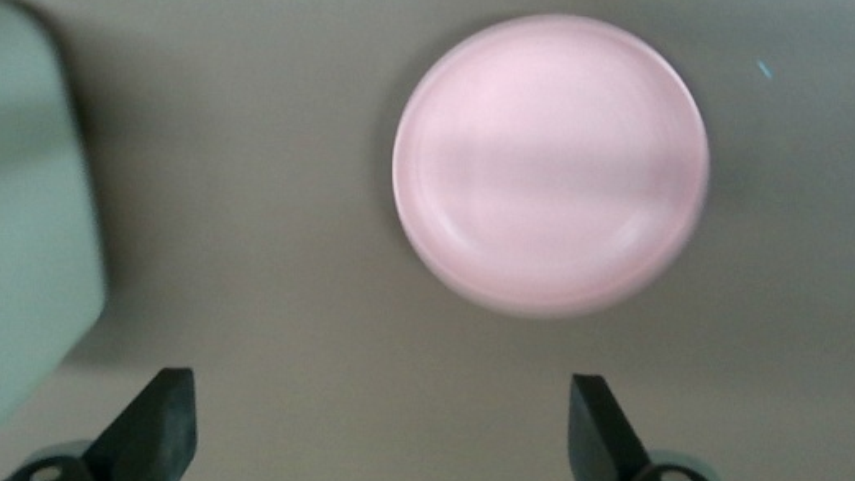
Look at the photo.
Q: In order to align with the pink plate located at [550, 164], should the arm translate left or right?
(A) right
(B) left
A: A
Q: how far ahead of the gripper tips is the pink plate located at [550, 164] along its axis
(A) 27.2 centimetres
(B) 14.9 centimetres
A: A
